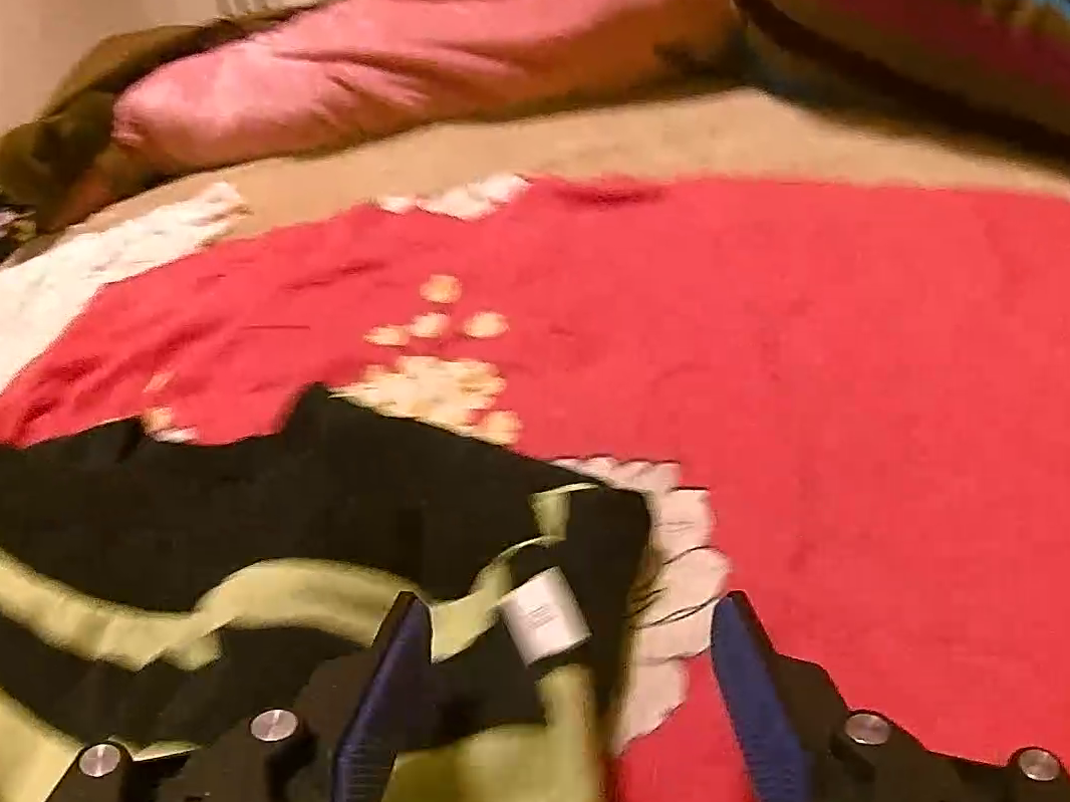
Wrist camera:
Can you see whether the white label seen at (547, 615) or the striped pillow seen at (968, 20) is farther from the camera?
the striped pillow
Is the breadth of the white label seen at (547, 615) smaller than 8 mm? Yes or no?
no
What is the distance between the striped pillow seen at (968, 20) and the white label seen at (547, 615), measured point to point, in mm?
574 mm
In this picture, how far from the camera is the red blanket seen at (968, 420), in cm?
21.0 cm
